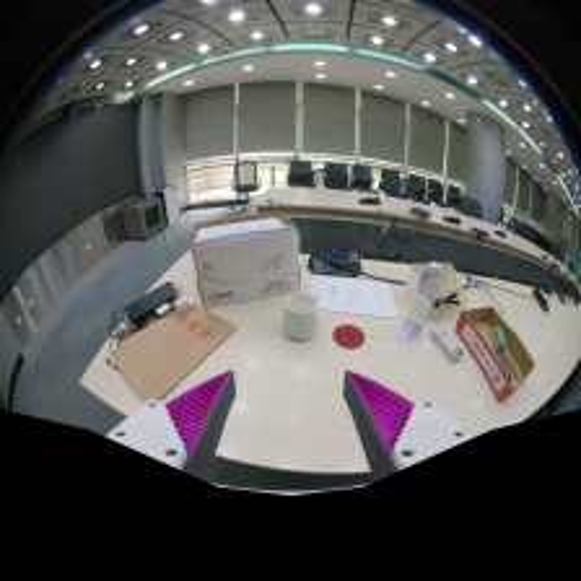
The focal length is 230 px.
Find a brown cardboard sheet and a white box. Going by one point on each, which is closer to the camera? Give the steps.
Brown cardboard sheet: pixel (175, 348), depth ≈ 54.3 cm
White box: pixel (245, 260), depth ≈ 63.8 cm
Compare the depths: 54.3 < 63.8
Closer: brown cardboard sheet
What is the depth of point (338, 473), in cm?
30.8
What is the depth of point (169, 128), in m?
3.183
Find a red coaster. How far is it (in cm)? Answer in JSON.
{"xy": [351, 335], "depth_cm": 60.6}
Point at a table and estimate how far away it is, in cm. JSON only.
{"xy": [273, 390], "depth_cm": 46.8}
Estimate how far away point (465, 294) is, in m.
0.657
